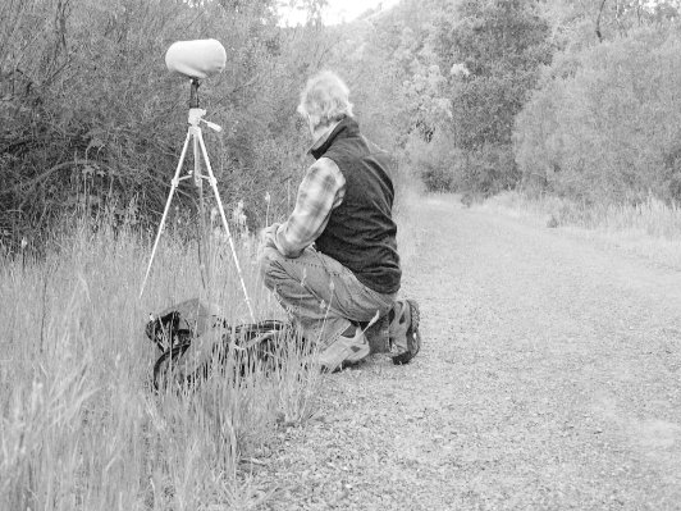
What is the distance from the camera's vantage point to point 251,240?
21.7ft

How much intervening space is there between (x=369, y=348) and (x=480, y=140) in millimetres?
25862

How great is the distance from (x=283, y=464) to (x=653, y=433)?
1.83m

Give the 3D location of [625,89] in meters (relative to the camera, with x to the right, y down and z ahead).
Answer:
(5.86, -3.42, 15.63)

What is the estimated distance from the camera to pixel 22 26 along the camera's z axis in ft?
19.6

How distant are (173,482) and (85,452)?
13.4 inches

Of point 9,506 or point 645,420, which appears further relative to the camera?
point 645,420

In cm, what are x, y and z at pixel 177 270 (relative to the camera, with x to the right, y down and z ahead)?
(-111, 10, 519)

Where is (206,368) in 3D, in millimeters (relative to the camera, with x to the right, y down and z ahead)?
(-624, 525, 3551)

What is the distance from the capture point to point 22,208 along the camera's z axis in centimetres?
640

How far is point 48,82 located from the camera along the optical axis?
5.99 m

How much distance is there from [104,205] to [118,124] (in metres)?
0.73

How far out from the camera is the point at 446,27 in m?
31.2

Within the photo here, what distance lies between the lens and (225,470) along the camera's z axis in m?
2.94

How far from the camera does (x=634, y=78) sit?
15.6 metres

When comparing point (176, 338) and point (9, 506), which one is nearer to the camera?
point (9, 506)

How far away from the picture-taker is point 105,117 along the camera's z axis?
654cm

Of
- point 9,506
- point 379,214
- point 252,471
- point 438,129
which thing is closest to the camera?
point 9,506

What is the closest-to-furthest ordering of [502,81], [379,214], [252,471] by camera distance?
[252,471], [379,214], [502,81]

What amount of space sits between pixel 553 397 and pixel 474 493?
1446mm

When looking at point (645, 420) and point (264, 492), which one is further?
point (645, 420)

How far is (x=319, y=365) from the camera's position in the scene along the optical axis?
4.03m

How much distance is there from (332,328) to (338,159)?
1.08m
